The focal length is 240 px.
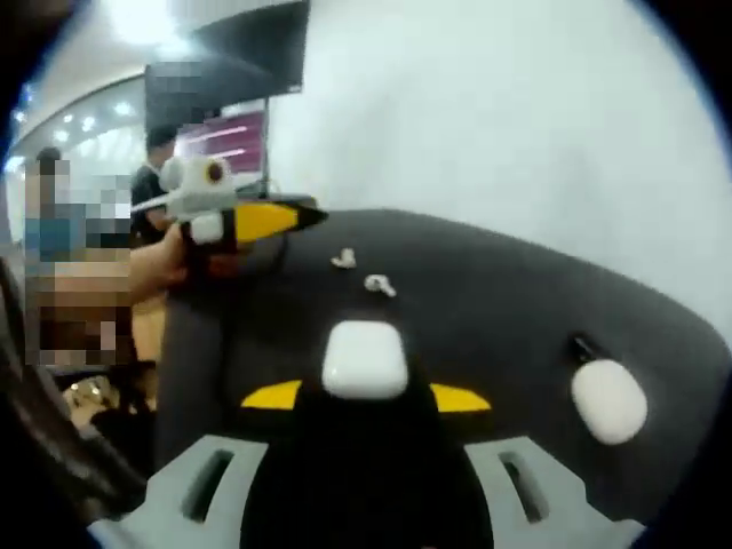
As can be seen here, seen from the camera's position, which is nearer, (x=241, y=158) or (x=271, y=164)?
(x=241, y=158)

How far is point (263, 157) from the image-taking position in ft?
2.08

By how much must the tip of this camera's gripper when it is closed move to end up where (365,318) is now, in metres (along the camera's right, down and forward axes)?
(-0.013, -0.021, 0.066)

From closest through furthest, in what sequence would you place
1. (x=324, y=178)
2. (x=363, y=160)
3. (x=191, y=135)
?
1. (x=191, y=135)
2. (x=363, y=160)
3. (x=324, y=178)

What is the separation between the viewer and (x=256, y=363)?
0.456 ft

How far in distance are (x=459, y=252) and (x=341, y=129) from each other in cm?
99.3

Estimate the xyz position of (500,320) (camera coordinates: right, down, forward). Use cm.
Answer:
(11.7, 3.9, 18.8)

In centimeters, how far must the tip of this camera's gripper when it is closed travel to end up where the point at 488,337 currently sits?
9.2

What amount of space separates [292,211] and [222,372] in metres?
0.12

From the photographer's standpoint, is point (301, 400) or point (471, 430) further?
point (301, 400)

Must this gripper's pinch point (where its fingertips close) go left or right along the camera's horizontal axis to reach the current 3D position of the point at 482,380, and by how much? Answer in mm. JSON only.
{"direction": "right", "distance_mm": 59}

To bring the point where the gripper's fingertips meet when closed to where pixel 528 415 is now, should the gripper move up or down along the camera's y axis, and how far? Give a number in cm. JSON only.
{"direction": "down", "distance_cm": 2.2}

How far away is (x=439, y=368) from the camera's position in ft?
0.46

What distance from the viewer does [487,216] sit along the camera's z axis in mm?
604

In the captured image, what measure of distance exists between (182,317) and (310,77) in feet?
5.44

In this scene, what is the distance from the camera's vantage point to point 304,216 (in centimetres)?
17.1

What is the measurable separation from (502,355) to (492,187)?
0.57 meters

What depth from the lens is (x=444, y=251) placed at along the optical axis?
382 millimetres

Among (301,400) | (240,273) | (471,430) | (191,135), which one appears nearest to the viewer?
(471,430)

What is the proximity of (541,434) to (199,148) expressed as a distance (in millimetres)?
976

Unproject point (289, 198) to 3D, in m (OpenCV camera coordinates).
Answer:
(-0.475, -0.479, 1.390)

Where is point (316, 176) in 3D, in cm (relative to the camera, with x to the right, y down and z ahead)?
(-30.6, -59.9, 135.3)

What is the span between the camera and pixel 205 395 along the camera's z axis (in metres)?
0.11

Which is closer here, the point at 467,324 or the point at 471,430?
the point at 471,430

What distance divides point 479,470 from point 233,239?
0.20m

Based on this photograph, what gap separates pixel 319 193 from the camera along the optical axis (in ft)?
4.46

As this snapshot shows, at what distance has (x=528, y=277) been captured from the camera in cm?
28.3
